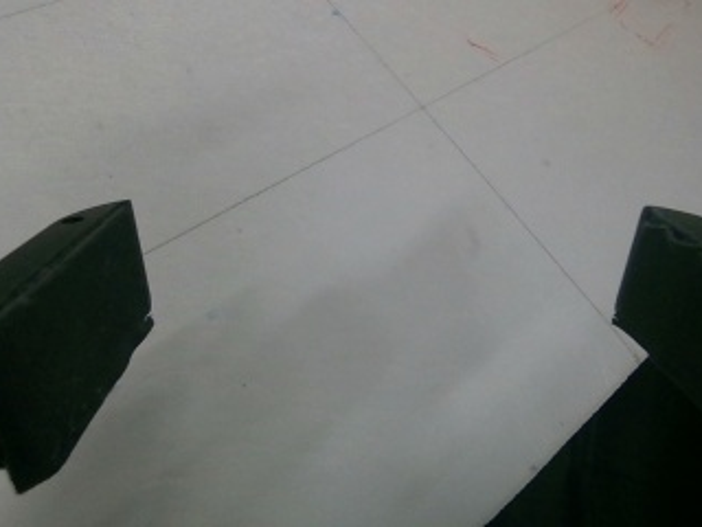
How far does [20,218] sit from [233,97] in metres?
0.069

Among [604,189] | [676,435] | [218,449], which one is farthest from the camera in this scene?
[604,189]

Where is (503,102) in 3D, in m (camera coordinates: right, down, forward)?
(0.056, -0.059, 0.174)

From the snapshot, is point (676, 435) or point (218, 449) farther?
point (676, 435)

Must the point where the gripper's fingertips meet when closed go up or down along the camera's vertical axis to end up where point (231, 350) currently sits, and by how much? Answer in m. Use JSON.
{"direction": "down", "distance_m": 0.027}

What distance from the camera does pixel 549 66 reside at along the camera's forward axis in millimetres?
187

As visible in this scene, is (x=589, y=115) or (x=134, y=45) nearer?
(x=134, y=45)

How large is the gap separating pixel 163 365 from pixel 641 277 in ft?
0.344

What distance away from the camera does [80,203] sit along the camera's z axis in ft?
0.421

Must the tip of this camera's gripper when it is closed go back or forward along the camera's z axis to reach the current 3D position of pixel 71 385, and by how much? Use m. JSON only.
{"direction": "back", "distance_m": 0.044}

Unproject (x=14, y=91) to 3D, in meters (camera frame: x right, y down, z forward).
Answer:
(-0.097, -0.050, 0.137)

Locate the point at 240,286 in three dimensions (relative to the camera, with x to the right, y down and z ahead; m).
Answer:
(-0.030, 0.006, 0.128)

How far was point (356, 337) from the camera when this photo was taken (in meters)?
0.129

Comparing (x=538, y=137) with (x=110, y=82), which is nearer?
(x=110, y=82)

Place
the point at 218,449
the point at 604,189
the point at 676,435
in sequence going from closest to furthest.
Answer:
the point at 218,449 → the point at 676,435 → the point at 604,189

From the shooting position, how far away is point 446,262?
5.65 inches

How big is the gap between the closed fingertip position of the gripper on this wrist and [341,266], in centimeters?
3.0

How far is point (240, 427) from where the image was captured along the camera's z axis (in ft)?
0.376

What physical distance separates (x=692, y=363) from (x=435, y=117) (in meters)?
0.116

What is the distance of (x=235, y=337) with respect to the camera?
12.3 cm

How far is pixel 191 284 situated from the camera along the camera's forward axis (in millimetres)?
126

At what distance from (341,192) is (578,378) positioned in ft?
0.292

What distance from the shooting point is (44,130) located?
0.134m

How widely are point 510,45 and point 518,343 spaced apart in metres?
0.120

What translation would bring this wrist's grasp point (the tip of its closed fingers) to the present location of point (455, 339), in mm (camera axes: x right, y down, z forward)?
(24, 26, 27)

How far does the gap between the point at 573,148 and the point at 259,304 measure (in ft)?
0.414

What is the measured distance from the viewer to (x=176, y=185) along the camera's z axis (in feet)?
0.446
